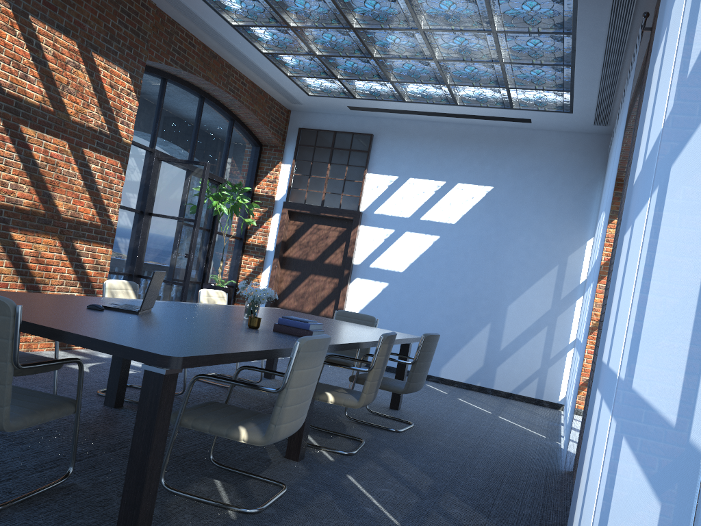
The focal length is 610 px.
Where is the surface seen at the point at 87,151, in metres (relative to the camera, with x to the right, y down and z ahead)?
(-2.76, -1.42, 6.35)

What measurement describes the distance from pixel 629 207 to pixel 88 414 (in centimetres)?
368

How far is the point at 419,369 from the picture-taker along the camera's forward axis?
5.45 meters

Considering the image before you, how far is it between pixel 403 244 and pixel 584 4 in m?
4.80

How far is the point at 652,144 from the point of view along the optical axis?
90.4 inches

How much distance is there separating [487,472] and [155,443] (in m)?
2.92

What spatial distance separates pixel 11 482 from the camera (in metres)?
2.90

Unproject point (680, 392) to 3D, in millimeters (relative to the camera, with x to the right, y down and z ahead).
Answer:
(551, 176, 1012)

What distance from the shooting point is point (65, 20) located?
19.1ft

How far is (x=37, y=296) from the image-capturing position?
3.75 metres

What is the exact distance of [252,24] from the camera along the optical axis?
705 centimetres

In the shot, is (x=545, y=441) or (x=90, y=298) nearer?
(x=90, y=298)

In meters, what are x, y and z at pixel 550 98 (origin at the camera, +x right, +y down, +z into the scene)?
(2.55, -2.40, 7.73)

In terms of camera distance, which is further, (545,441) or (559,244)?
(559,244)

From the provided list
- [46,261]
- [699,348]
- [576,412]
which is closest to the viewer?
[699,348]

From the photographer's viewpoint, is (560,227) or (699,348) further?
(560,227)

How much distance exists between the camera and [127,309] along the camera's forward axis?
3716 millimetres

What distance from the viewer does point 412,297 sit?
9480 mm

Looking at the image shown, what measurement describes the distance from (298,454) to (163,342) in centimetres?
164

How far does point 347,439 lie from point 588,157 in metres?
6.04

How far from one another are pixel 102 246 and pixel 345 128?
474 cm

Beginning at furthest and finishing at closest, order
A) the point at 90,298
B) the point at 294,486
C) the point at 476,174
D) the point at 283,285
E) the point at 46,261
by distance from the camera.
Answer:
the point at 283,285
the point at 476,174
the point at 46,261
the point at 90,298
the point at 294,486

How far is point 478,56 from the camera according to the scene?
683cm
